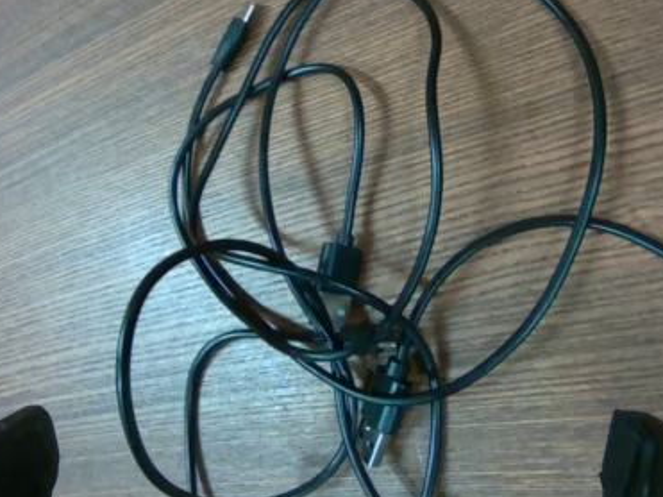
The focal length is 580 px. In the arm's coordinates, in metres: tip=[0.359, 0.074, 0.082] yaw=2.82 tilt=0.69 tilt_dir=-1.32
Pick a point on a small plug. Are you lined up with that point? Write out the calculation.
Small plug: at (231, 42)
Where the gripper would land if lowered vertically: (458, 380)
Gap right in the image ~ -0.087 m
Gap up in the image ~ 0.124 m
Image right, in the arm's axes = (cos(yaw), sin(yaw)) = (cos(2.82), sin(2.82)) = (-0.949, 0.316)
Image up, in the arm's axes = (-sin(yaw), cos(yaw)) = (-0.316, -0.949)
Move = gap right * image right + gap up * image up = -0.087 * (-0.949, 0.316) + 0.124 * (-0.316, -0.949) = (0.043, -0.145) m
New position = tip + move = (0.359, 0.074) + (0.043, -0.145) = (0.402, -0.071) m
Distance to move = sqrt(0.043**2 + (-0.145)**2) = 0.151 m
Lined up (within 0.02 m)? 0.151 >= 0.02, so no
